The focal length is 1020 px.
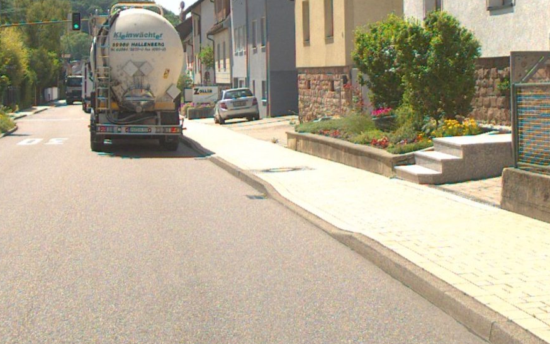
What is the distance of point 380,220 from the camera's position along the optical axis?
11533 mm

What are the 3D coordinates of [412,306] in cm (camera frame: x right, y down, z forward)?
(98, 91, 743)

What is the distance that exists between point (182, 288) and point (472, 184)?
699cm

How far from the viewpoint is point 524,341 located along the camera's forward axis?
6055 mm

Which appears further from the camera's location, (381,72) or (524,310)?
(381,72)

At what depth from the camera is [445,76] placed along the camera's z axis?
690 inches

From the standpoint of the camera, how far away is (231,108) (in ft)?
143

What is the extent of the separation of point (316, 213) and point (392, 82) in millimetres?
8256

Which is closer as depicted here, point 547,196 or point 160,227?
point 547,196

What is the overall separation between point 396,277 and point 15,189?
9480mm

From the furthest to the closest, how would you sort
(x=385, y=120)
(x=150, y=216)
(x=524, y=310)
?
(x=385, y=120) > (x=150, y=216) > (x=524, y=310)

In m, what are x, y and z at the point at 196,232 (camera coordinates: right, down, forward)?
(-0.89, 0.64, 11.44)

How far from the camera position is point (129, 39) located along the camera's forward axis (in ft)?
86.0

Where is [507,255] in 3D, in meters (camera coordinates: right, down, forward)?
(1.94, 0.66, 8.71)

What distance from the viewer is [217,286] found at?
8.07m

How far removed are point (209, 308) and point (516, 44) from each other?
1132 centimetres

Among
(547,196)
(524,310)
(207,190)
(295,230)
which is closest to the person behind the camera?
(524,310)

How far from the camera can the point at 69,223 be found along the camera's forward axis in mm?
12037

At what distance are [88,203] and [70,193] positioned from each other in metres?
1.73

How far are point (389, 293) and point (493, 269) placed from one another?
85 centimetres

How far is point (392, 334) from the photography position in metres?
6.58

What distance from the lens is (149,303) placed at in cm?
748

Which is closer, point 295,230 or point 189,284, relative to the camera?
point 189,284
